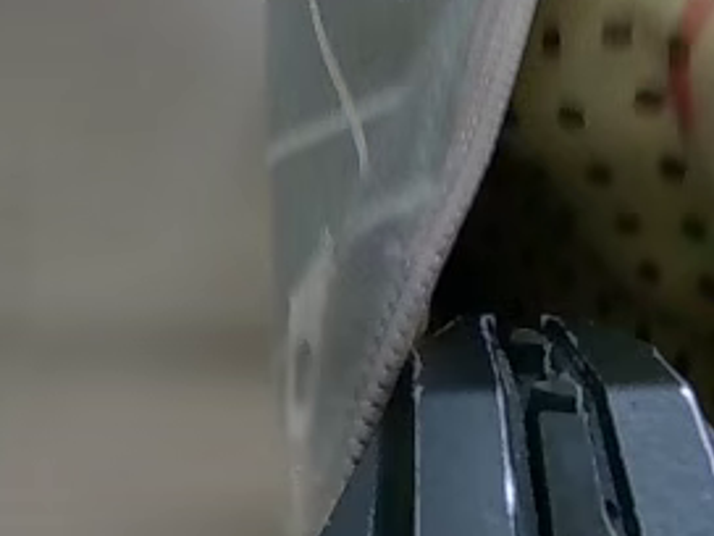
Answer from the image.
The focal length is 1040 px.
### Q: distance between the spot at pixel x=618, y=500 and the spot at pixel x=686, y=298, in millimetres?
45 millimetres

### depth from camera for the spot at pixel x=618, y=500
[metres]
0.066 metres

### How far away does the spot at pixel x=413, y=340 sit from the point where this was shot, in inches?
3.3 inches

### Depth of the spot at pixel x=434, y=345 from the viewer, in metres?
0.081 metres

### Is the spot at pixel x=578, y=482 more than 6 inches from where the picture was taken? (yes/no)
No

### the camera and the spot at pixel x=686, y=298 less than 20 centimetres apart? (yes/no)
Yes

